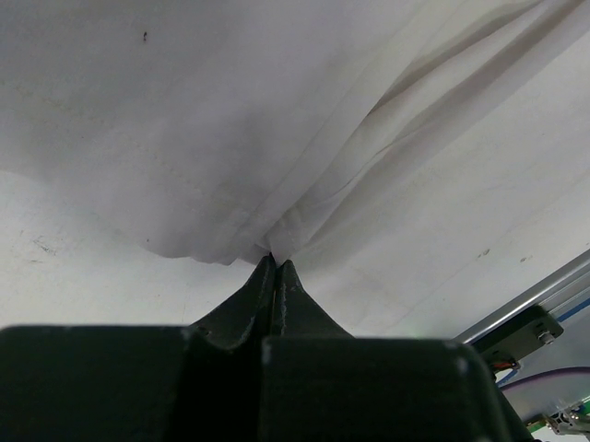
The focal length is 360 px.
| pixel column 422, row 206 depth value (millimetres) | 166 |
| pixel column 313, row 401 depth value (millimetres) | 30 |
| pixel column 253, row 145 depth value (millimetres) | 118 |
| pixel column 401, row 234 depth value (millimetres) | 176 |
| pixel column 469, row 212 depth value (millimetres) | 178 |
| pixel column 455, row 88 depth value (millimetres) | 127 |
